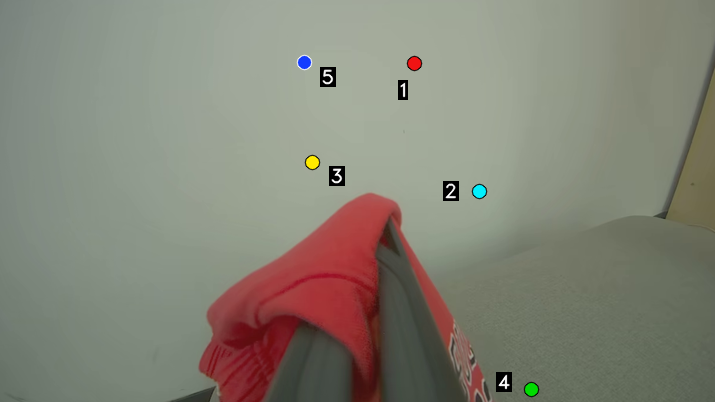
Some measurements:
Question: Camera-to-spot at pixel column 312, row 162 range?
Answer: 58.9 centimeters

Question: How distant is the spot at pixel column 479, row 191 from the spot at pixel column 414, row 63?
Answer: 35.4 centimeters

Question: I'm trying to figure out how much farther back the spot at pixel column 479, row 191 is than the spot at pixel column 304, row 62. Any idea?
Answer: 22.7 centimeters

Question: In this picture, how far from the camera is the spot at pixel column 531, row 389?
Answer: 33.6 centimeters

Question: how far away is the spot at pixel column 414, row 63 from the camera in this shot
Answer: 60.9 centimeters

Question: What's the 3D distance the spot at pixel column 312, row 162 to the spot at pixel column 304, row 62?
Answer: 17.7 centimeters

